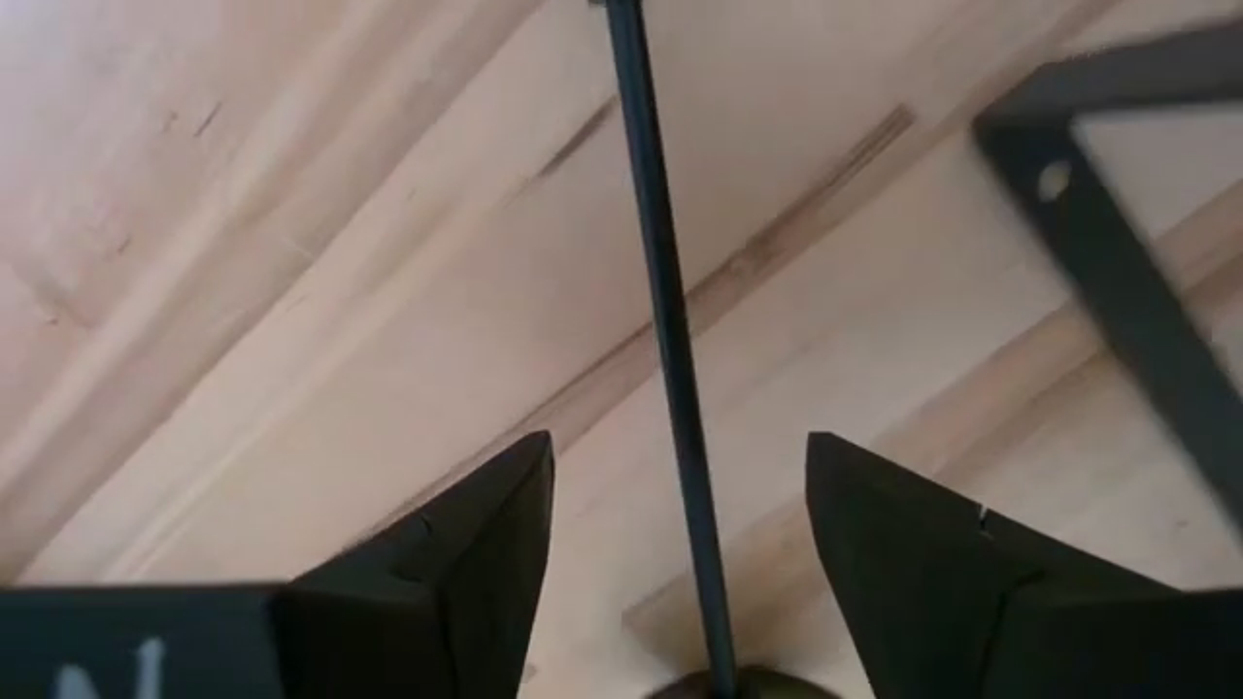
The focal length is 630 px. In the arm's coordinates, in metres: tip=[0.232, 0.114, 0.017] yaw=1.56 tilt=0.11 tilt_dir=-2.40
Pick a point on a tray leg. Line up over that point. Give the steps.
Tray leg: at (1115, 253)
Going straight down, the gripper lands at: (683, 407)
Gap right in the picture ≈ 0.084 m
Gap up in the picture ≈ 0.033 m
Picture right, in the arm's axes = (cos(yaw), sin(yaw)) = (cos(1.56), sin(1.56)) = (0.011, 1.000)
Picture up, in the arm's axes = (-sin(yaw), cos(yaw)) = (-1.000, 0.011)
Move = gap right × picture right + gap up × picture up = 0.084 × (0.011, 1.000) + 0.033 × (-1.000, 0.011) = (-0.032, 0.084) m
Goal = tip + move = (0.232, 0.114) + (-0.032, 0.084) = (0.200, 0.198) m
Length of the move = √((-0.032)² + 0.084²) = 0.090 m
Lined up before moving (within 0.02 m)? 0.090 ≥ 0.02, so no
